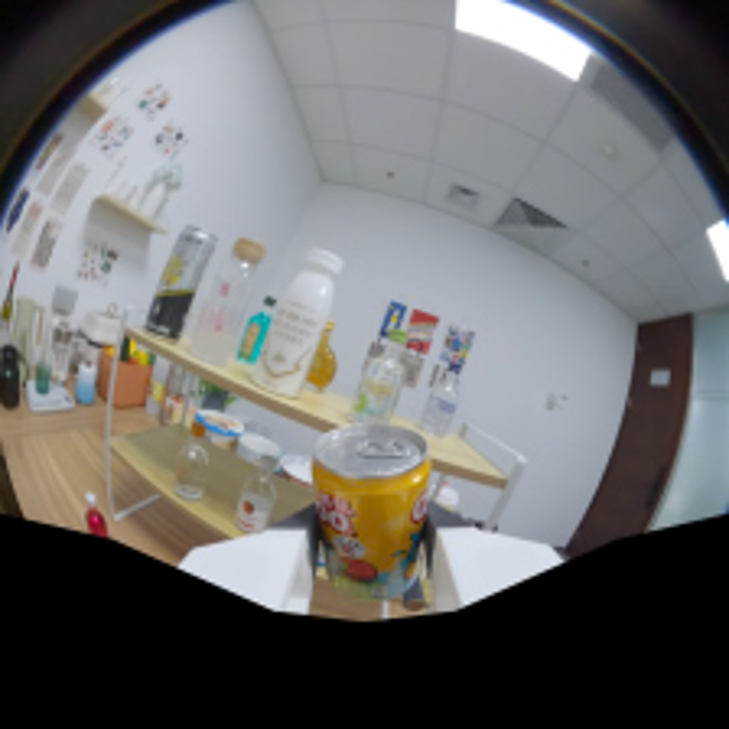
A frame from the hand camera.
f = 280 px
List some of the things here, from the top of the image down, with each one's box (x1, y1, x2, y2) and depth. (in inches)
- black tall can: [146, 225, 218, 338], 10.8 in
- clear bottle: [189, 238, 267, 364], 10.8 in
- white plastic bottle: [254, 247, 342, 397], 10.2 in
- teal bottle: [238, 296, 277, 364], 14.8 in
- clear bottle: [306, 322, 338, 391], 14.7 in
- clear bottle: [351, 329, 407, 423], 10.0 in
- clear bottle: [159, 364, 186, 426], 27.1 in
- clear bottle: [420, 368, 459, 436], 13.8 in
- clear bottle: [176, 423, 208, 501], 10.4 in
- clear bottle: [234, 456, 277, 534], 10.2 in

